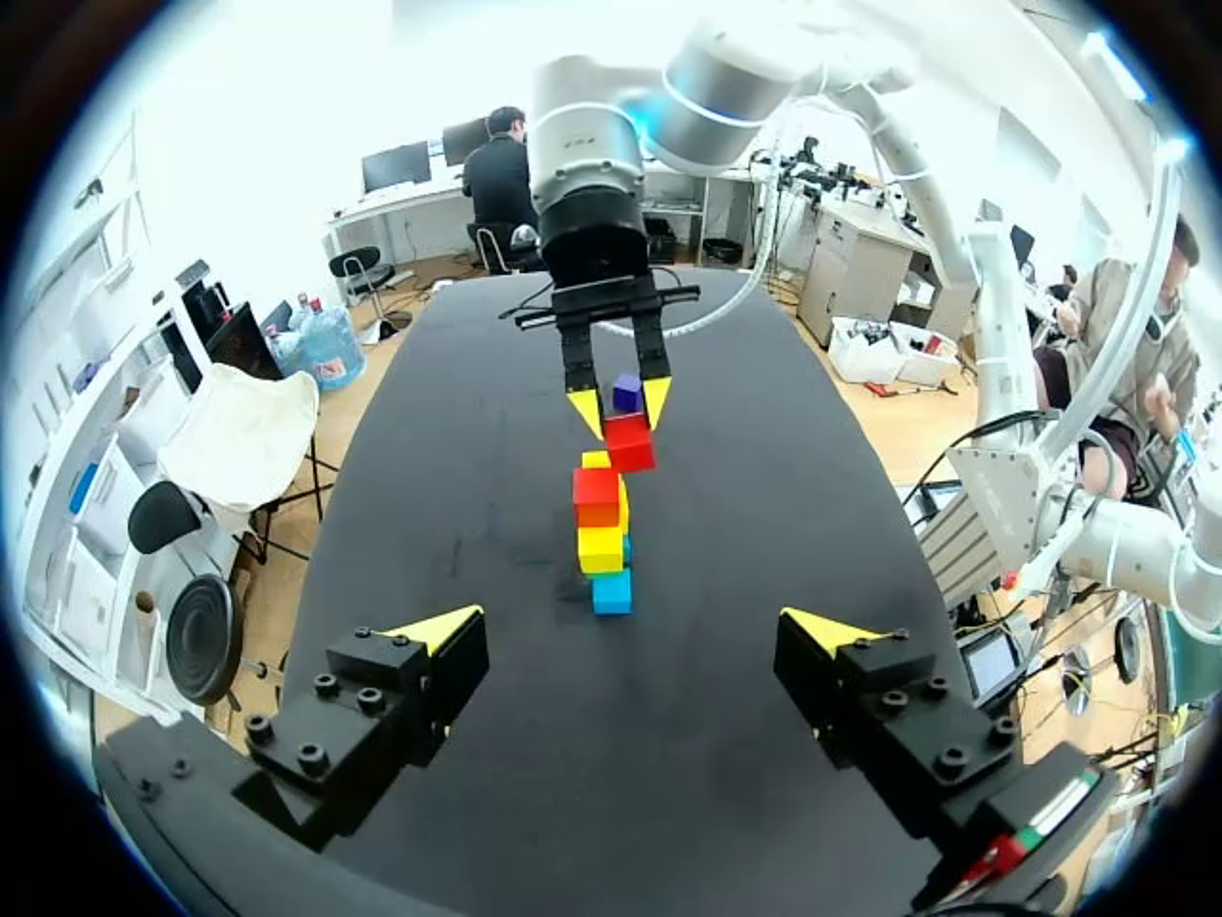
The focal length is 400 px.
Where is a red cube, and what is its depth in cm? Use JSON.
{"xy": [631, 440], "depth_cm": 27.7}
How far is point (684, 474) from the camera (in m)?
0.429
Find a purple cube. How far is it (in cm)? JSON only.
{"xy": [625, 396], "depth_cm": 47.7}
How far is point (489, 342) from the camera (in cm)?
58.6
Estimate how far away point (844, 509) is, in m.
0.403
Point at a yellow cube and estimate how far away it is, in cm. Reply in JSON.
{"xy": [600, 545], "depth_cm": 27.4}
